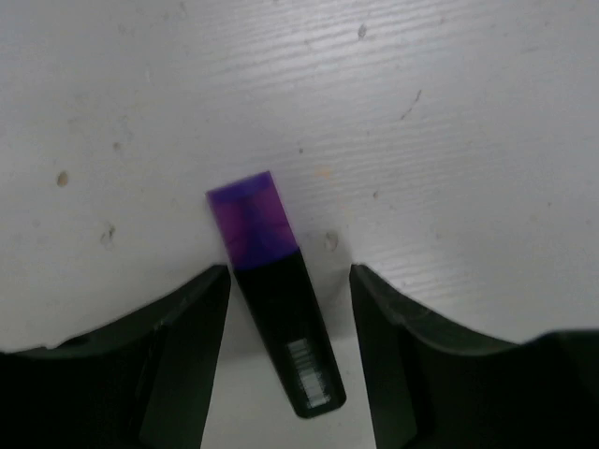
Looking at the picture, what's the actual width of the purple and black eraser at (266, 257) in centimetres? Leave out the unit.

2.6

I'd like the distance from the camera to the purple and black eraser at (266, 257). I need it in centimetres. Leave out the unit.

14.1

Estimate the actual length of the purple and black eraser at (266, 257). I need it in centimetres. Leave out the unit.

10.5

